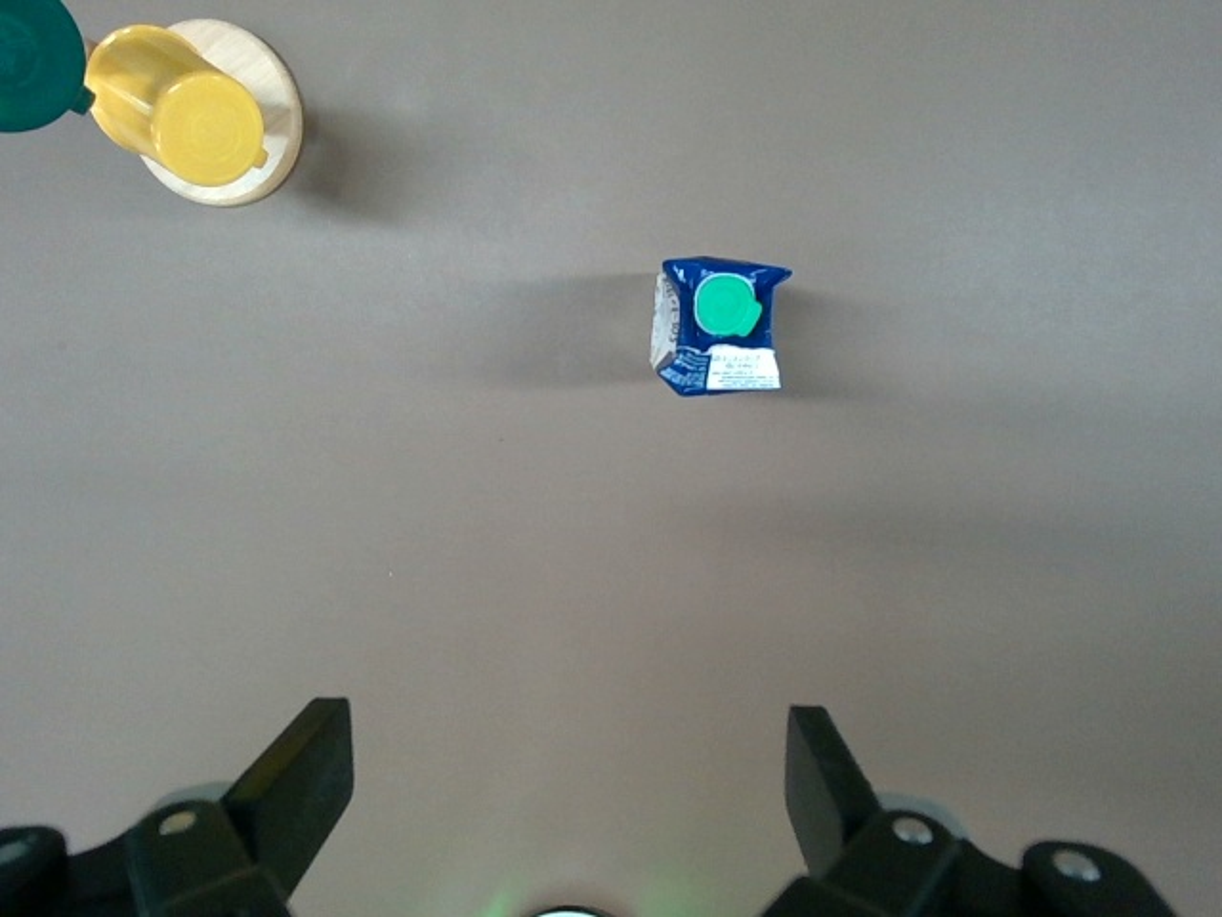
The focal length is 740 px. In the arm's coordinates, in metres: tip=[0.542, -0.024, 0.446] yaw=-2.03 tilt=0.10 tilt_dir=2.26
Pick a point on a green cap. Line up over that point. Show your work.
Green cap: at (728, 306)
Going straight down, the gripper lands at: (626, 446)
Offset right in the image ≈ 0.060 m
Offset up in the image ≈ 0.103 m
Image right, in the arm's axes = (cos(yaw), sin(yaw)) = (cos(-2.03), sin(-2.03)) = (-0.443, -0.896)
Image up, in the arm's axes = (-sin(yaw), cos(yaw)) = (0.896, -0.443)
Move = offset right * image right + offset up * image up = 0.060 * (-0.443, -0.896) + 0.103 * (0.896, -0.443) = (0.066, -0.099) m
Goal = tip + move = (0.542, -0.024) + (0.066, -0.099) = (0.608, -0.123) m
Distance to move = sqrt(0.066^2 + (-0.099)^2) = 0.119 m
Already lined up (within 0.02 m)? 0.119 >= 0.02, so no
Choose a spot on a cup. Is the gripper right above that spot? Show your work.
Cup: at (167, 106)
Going straight down, the gripper lands at: (626, 446)
Offset right in the image ≈ -0.245 m
Offset up in the image ≈ 0.219 m
Image right, in the arm's axes = (cos(yaw), sin(yaw)) = (cos(-2.03), sin(-2.03)) = (-0.443, -0.896)
Image up, in the arm's axes = (-sin(yaw), cos(yaw)) = (0.896, -0.443)
Move = offset right * image right + offset up * image up = -0.245 * (-0.443, -0.896) + 0.219 * (0.896, -0.443) = (0.305, 0.123) m
Goal = tip + move = (0.542, -0.024) + (0.305, 0.123) = (0.847, 0.099) m
Distance to move = sqrt(0.305^2 + 0.123^2) = 0.329 m
Lined up (within 0.02 m)? 0.329 >= 0.02, so no
